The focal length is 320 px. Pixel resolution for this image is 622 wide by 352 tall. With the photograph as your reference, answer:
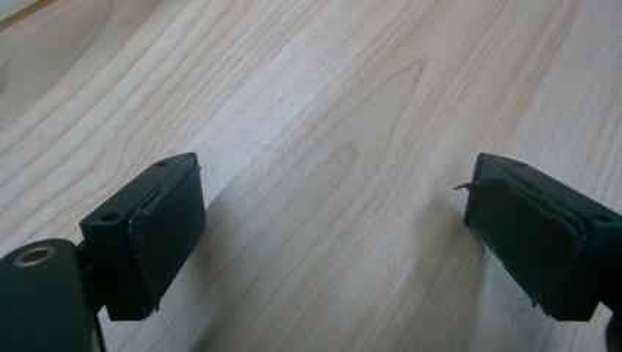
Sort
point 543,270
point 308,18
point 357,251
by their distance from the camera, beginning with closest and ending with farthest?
point 543,270 → point 357,251 → point 308,18

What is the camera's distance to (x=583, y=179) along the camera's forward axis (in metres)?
0.105

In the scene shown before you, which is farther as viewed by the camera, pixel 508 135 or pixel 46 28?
pixel 46 28

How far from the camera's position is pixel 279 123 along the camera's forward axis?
114mm

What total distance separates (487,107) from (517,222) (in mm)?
63

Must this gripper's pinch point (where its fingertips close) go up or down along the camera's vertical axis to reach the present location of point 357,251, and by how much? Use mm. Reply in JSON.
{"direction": "down", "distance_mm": 21}

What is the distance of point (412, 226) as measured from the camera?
0.324 feet

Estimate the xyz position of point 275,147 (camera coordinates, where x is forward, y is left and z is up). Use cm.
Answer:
(11.0, 1.2, 1.0)

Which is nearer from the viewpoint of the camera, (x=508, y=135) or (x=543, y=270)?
(x=543, y=270)

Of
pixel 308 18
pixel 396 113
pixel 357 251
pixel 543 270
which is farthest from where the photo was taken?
pixel 308 18

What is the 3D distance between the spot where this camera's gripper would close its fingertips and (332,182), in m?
0.007

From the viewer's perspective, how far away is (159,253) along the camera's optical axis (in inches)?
2.62

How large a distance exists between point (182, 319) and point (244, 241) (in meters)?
0.027

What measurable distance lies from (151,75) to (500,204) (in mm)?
126

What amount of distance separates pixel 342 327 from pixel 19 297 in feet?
0.228

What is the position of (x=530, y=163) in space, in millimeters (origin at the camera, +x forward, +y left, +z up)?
(108, -75, 4)

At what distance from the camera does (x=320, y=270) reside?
0.093 m

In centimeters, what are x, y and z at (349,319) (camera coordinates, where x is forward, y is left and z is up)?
(8.8, -1.1, -4.0)

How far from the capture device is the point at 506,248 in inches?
2.94

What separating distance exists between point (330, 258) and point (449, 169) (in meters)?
0.050

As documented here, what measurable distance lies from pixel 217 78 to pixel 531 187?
107 mm

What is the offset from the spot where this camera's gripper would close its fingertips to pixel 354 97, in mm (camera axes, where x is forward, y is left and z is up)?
(7, -6, 31)

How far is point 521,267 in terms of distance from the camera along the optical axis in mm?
70

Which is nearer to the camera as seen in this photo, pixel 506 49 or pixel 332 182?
pixel 332 182

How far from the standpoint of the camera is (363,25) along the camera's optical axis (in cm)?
13.5

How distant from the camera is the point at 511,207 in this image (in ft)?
0.231

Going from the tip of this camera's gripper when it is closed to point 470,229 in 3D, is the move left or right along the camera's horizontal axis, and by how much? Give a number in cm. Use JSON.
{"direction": "right", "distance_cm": 3.9}
